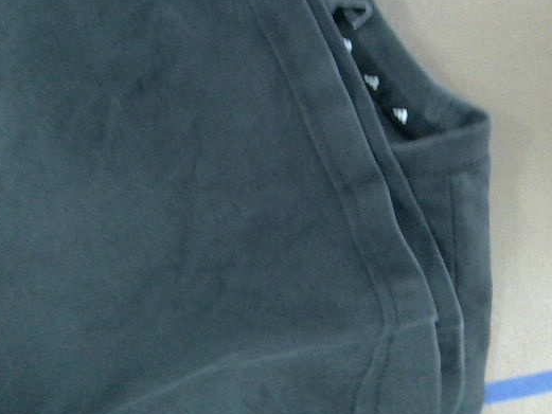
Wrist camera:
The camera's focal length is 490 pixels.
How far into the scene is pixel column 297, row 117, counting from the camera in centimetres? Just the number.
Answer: 20.0
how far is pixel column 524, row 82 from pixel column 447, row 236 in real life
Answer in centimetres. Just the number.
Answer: 7.1
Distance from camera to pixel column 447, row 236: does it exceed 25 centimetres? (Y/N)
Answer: N.
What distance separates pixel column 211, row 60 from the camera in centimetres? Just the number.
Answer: 20.2
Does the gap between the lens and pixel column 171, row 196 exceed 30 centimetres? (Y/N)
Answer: N.
